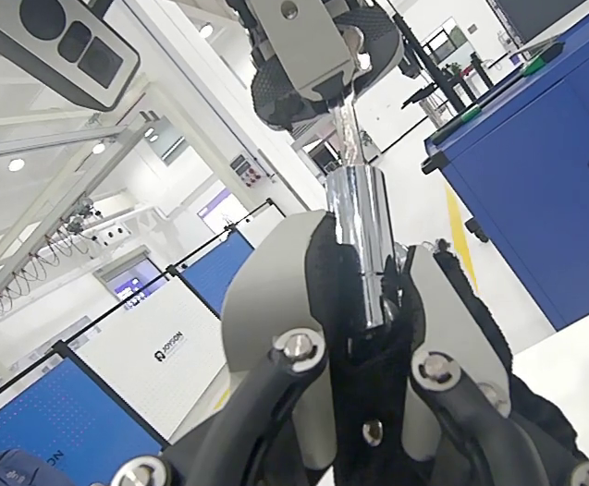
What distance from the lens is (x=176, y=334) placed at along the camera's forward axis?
406.2 cm

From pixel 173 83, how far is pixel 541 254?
20.137 feet

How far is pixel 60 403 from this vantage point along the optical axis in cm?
305.1

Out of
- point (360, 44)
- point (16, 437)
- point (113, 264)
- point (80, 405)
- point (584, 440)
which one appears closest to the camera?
point (360, 44)

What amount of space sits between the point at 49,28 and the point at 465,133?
0.89 metres

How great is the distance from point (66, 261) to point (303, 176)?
11.450 feet

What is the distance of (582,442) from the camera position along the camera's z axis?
34.1 centimetres

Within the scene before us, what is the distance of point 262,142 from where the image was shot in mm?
6525

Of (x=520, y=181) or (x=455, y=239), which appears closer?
(x=520, y=181)

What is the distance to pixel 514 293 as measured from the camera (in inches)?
72.53

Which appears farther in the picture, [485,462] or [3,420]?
[3,420]

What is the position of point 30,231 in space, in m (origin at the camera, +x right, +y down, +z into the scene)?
(-3.603, -0.155, 6.629)

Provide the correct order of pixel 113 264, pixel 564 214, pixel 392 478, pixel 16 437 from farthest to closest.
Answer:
pixel 113 264 → pixel 16 437 → pixel 564 214 → pixel 392 478

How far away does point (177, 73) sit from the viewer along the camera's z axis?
6266mm

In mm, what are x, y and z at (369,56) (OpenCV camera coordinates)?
(26, -66, 156)

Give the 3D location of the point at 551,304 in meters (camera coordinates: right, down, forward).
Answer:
(0.620, 0.149, 0.985)

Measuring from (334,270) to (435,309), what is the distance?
2.9 cm

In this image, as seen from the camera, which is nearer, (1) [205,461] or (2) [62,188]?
(1) [205,461]

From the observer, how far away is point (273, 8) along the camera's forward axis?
153 millimetres

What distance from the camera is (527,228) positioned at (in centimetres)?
94.9

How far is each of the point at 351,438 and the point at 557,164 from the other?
3.237 ft

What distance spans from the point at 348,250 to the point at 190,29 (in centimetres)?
669.1

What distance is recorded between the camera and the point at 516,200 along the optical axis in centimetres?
93.9
